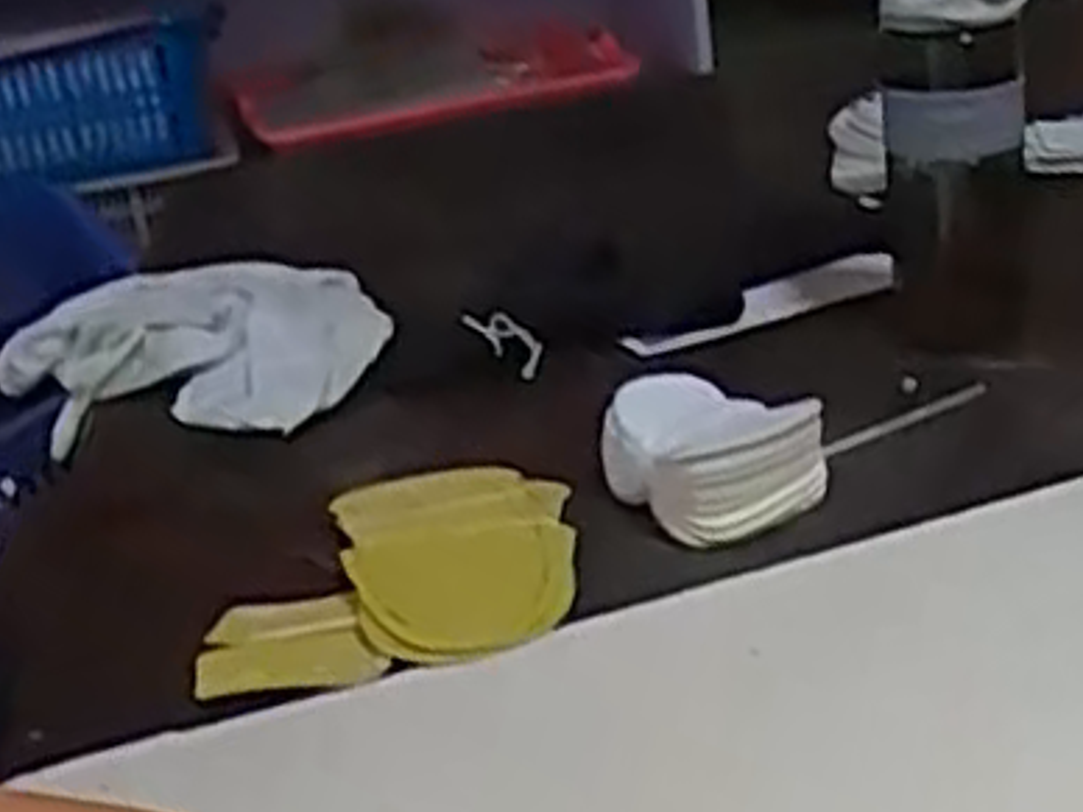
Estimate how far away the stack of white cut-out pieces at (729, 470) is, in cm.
81.2
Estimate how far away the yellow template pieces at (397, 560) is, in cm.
77.4
